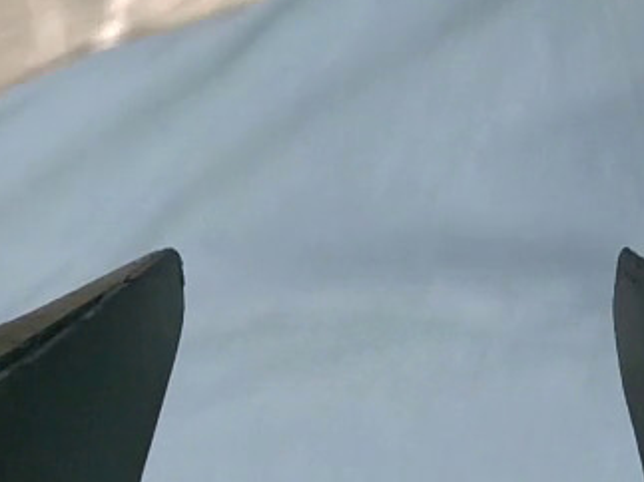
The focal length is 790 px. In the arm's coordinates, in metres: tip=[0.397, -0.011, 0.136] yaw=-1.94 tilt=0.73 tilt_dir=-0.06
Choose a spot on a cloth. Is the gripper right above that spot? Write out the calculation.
Cloth: at (399, 160)
Where the gripper would land: (510, 162)
Error right in the picture ≈ -0.040 m
Error up in the picture ≈ 0.000 m
Picture right, in the arm's axes = (cos(yaw), sin(yaw)) = (cos(-1.94), sin(-1.94)) = (-0.361, -0.933)
Picture up, in the arm's axes = (-sin(yaw), cos(yaw)) = (0.933, -0.361)
Move = error right × picture right + error up × picture up = -0.040 × (-0.361, -0.933) + 0.000 × (0.933, -0.361) = (0.014, 0.037) m
New position = tip + move = (0.397, -0.011) + (0.014, 0.037) = (0.411, 0.026) m
Length of the move = √(0.014² + 0.037²) = 0.040 m
Lined up (within 0.02 m)? 0.040 ≥ 0.02, so no
